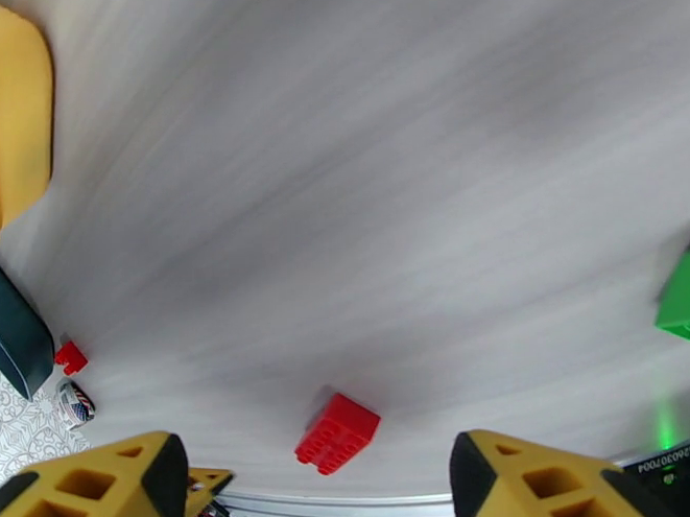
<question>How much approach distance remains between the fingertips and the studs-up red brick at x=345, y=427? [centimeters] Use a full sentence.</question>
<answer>Along where the gripper points, the separation between its tips and the studs-up red brick at x=345, y=427 is 9.9 centimeters.</answer>
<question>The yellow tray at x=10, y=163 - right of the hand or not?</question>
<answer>no</answer>
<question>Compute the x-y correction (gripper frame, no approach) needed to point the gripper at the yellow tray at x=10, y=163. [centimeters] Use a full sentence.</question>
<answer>The sideways and vertical offset from the gripper's axis to the yellow tray at x=10, y=163 is 19.0 centimeters to the left and 3.1 centimeters up.</answer>
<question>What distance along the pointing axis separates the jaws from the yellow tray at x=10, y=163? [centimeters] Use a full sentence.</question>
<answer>The approach depth from the fingertips to the yellow tray at x=10, y=163 is about 14.8 centimeters.</answer>
